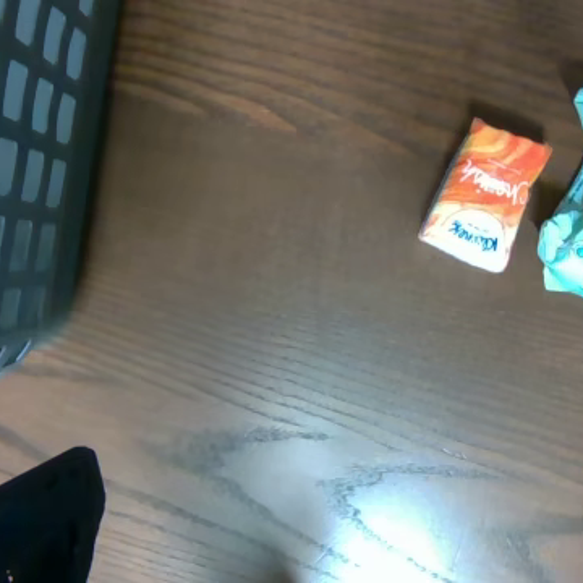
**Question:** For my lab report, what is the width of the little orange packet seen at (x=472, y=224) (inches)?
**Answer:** 1.8 in

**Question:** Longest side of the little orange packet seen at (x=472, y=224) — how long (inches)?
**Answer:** 2.9 in

